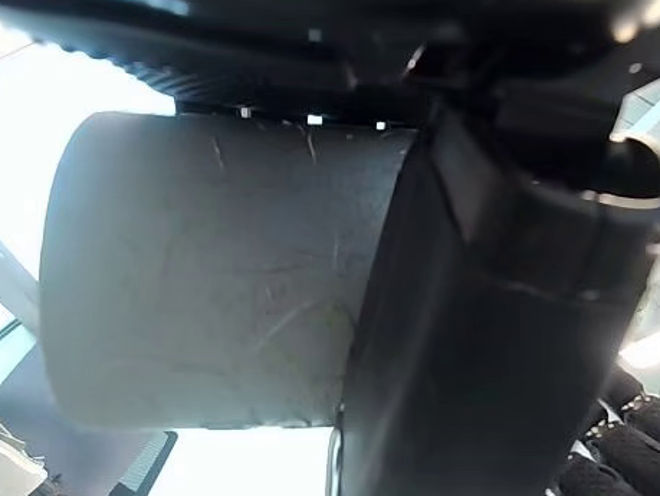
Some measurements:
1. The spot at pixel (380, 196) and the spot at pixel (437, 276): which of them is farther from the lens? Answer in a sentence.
My answer is the spot at pixel (380, 196).
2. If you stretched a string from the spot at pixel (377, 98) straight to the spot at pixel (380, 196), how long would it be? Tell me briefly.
About 1.6 cm.
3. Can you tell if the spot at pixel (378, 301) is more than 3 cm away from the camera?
Yes
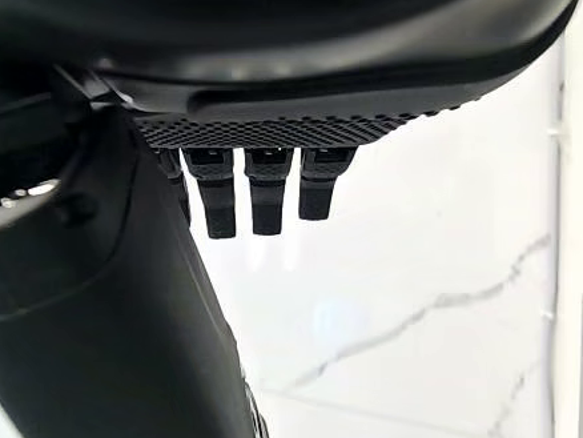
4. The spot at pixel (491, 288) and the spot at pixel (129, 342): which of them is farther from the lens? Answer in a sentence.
My answer is the spot at pixel (491, 288).
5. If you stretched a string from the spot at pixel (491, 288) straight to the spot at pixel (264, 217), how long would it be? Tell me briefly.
About 33.1 cm.
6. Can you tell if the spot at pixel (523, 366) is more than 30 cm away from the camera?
Yes
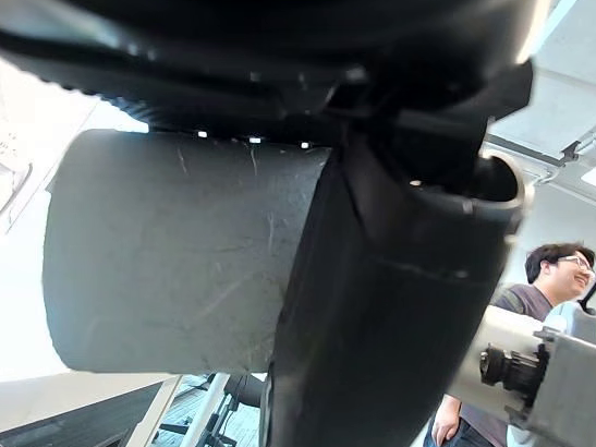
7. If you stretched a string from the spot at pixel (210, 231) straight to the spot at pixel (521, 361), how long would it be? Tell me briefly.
About 18.0 cm.
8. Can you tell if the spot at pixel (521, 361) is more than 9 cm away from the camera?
Yes
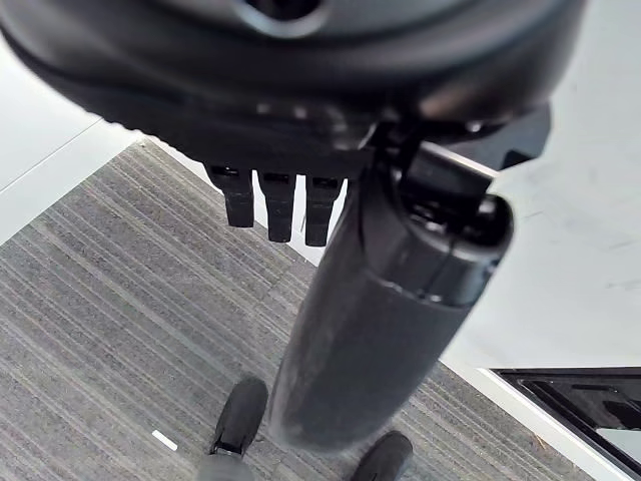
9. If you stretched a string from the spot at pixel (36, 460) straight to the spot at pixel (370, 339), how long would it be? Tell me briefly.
About 74.9 cm.
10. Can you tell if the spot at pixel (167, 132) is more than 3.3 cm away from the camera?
Yes
